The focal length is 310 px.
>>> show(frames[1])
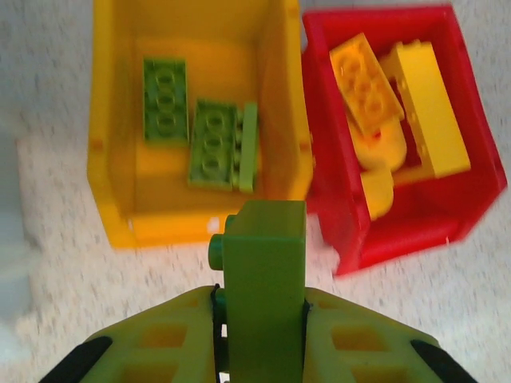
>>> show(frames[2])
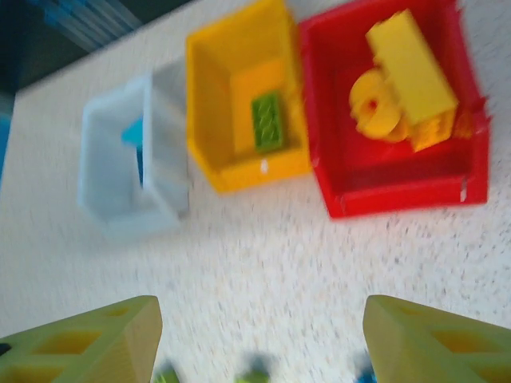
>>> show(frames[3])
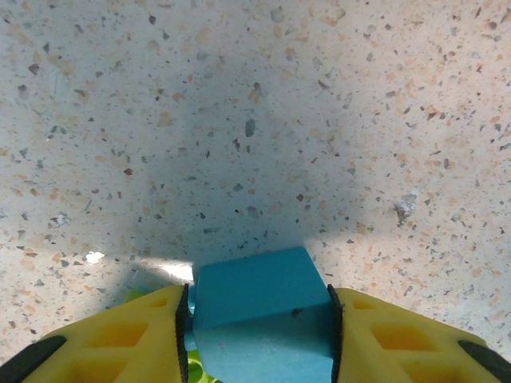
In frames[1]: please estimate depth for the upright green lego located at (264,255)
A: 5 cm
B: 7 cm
B: 7 cm
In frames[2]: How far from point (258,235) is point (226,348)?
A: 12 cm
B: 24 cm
A: 12 cm
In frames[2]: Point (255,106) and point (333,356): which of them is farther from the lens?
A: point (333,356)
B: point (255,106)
B: point (255,106)
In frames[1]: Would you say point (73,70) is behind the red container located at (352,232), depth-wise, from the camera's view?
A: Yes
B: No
A: Yes
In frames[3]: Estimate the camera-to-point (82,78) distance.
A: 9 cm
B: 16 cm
A: 9 cm
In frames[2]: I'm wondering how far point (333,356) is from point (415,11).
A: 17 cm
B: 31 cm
B: 31 cm
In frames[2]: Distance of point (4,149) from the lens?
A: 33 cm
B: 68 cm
B: 68 cm
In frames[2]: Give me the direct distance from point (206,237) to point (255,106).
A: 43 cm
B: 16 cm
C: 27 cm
B: 16 cm
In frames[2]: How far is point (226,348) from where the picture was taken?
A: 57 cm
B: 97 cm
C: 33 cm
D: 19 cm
C: 33 cm
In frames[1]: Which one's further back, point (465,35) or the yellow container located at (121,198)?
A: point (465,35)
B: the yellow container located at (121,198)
A: point (465,35)
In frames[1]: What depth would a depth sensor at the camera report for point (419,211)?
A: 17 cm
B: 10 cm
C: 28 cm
C: 28 cm
